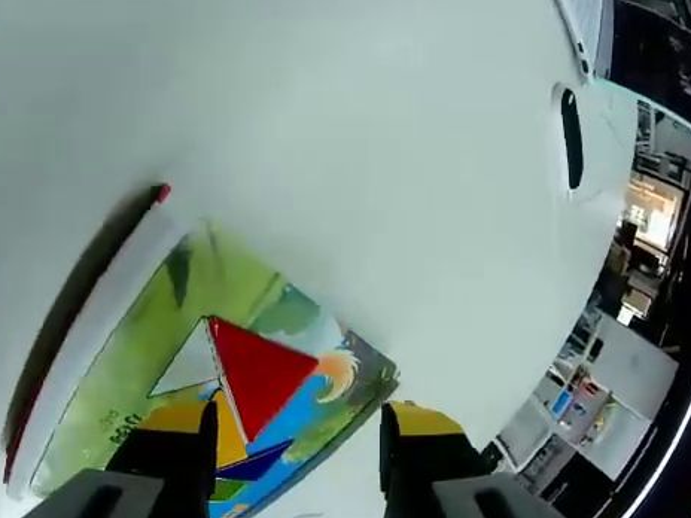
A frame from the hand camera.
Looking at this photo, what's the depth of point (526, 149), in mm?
219 mm.
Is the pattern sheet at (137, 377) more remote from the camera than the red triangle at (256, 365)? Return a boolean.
False
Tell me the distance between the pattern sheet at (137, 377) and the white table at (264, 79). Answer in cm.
12.4 cm.
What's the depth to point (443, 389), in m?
0.291 m.
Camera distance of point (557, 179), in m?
0.278 m.
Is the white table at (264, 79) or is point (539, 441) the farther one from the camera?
Point (539, 441).
